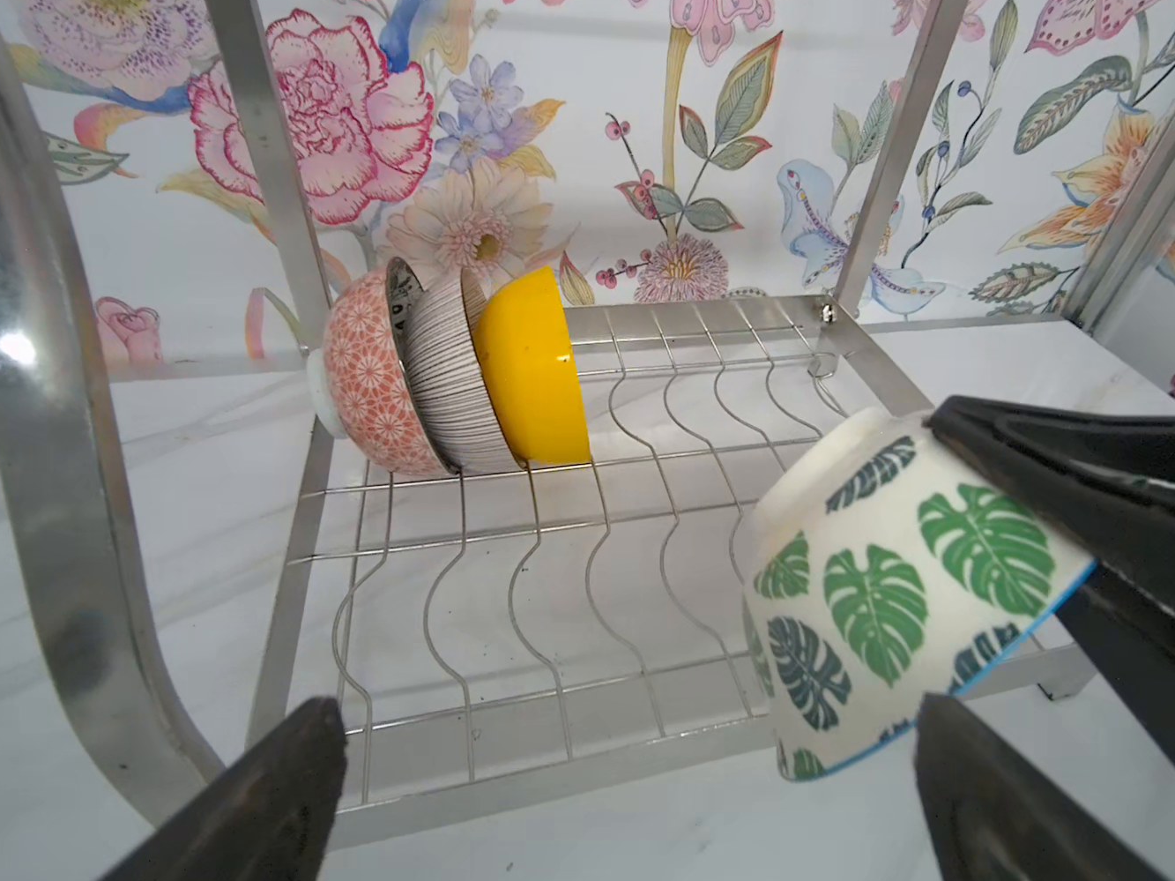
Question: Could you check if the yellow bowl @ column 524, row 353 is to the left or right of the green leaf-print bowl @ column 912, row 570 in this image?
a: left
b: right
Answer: a

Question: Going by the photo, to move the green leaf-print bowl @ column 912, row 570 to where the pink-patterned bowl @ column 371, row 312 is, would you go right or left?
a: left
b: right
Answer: a

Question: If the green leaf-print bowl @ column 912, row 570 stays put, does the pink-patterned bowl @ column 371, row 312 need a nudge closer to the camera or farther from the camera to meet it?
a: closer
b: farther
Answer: a

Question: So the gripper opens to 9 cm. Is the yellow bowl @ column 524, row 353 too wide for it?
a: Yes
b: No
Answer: b

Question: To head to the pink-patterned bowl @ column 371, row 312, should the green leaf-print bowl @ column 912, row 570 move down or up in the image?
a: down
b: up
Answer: b

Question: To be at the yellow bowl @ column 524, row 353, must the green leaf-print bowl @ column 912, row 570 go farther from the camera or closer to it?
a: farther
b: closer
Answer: a

